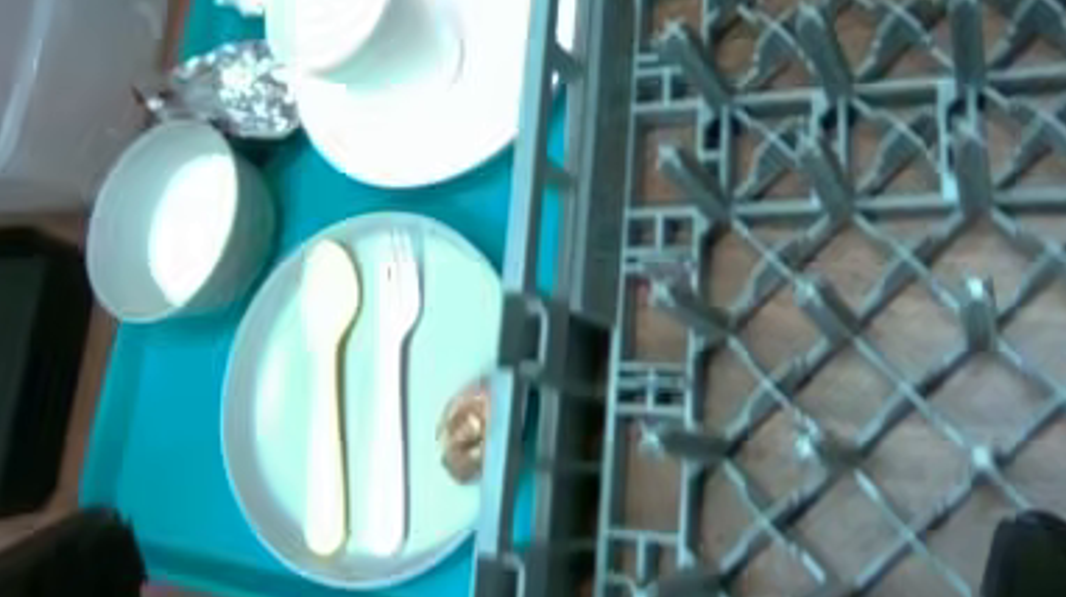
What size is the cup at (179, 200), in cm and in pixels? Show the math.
Actual span: about 11.5 cm
Edges: (179, 121), (179, 313)
Span in pixels = 313 - 121 = 192 px
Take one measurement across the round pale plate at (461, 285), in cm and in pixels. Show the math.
Actual span: about 18.8 cm
Edges: (336, 583), (377, 212)
Span in pixels = sqrt((377 - 336)^2 + (583 - 212)^2) = 373 px
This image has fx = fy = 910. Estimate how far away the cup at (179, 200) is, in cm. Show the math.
Distance from the camera = focal length * actual span / span in pixels = 910 * 11.5 / 192 = 54.5 cm
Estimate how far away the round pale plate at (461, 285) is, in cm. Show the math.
Distance from the camera = focal length * actual span / span in pixels = 910 * 18.8 / 373 = 45.9 cm
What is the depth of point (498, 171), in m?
0.48
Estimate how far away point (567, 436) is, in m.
0.37
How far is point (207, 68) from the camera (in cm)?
56.2
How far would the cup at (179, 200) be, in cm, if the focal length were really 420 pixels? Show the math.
Distance from the camera = focal length * actual span / span in pixels = 420 * 11.5 / 192 = 25.2 cm
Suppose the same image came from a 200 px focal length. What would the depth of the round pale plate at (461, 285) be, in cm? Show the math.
Distance from the camera = focal length * actual span / span in pixels = 200 * 18.8 / 373 = 10.1 cm
